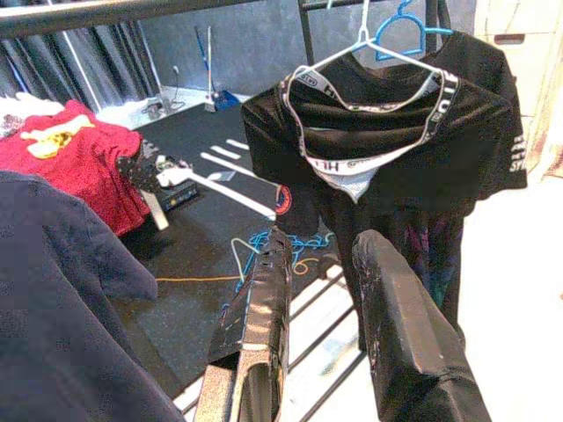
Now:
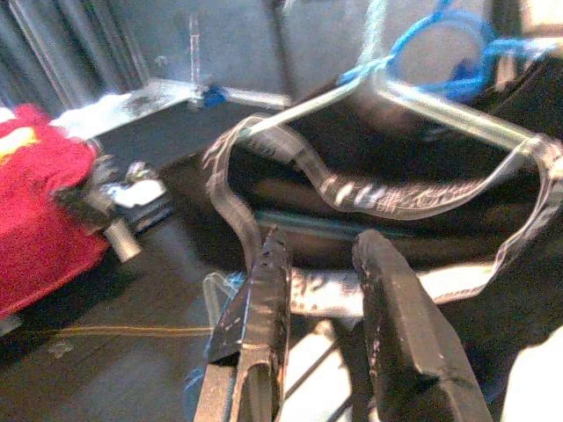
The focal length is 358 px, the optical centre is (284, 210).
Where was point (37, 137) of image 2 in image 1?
[92, 123]
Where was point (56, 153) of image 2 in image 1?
[109, 135]
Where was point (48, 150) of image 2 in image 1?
[103, 132]
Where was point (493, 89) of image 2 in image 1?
[432, 54]
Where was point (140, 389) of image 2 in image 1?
[182, 319]
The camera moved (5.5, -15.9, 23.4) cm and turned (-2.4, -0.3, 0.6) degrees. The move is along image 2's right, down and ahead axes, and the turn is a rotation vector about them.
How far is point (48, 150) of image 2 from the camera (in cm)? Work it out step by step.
In image 1: (103, 132)
Lens distortion: small
Corrected for the turn = (103, 132) rotated by (2.4, 0.3, -0.6) degrees = (103, 118)
Disparity in x = 103 - 48 = 55 px
Pixels from centre = 103 - 284 = -181 px
Depth = (focal length * move right - pixels from centre * move ahead) / disparity = (358 * 5.5 - (-181) * 23.4) / 55 = (1969 - (-4235.4)) / 55 = 6204.4 / 55 = 112.8 cm
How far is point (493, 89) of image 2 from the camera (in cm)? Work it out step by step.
In image 1: (432, 54)
Lens distortion: small
Corrected for the turn = (432, 54) rotated by (2.4, 0.3, -0.6) degrees = (435, 34)
Disparity in x = 435 - 493 = -58 px
Pixels from centre = 435 - 284 = 151 px
Depth = (focal length * move right - pixels from centre * move ahead) / disparity = (358 * 5.5 - 151 * 23.4) / (-58) = (1969 - 3533.4) / (-58) = -1564.4 / (-58) = 27.0 cm
